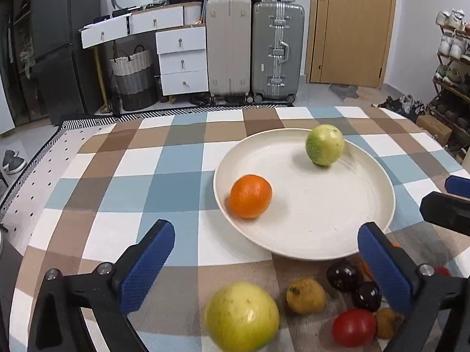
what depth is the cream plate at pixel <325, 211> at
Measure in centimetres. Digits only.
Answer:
26.4
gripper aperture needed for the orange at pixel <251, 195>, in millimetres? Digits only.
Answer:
45
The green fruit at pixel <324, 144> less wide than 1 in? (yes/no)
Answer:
No
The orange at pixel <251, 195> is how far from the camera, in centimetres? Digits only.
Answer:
23.2
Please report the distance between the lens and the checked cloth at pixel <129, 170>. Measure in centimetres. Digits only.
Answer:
31.2
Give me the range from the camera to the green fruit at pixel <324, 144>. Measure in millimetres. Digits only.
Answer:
300
